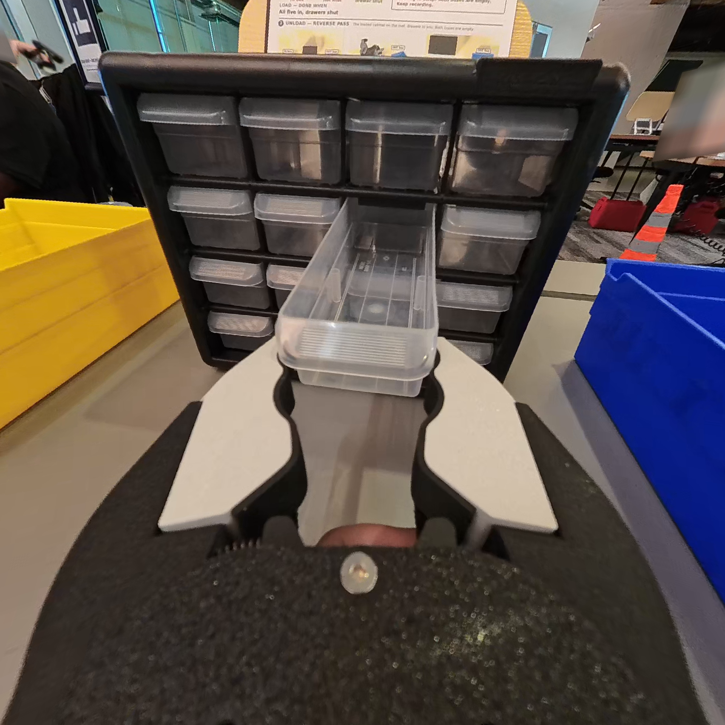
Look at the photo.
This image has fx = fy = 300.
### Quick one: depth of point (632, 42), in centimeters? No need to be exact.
About 490 centimeters.

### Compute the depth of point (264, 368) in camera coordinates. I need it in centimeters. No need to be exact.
Roughly 10 centimeters from the viewpoint.

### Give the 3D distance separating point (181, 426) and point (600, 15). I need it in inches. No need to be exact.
roughly 322 inches

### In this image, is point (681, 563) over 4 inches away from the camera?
Yep

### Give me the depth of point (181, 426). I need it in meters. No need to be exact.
Close to 0.08 meters.

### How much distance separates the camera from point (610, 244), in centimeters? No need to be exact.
Looks like 303 centimeters.

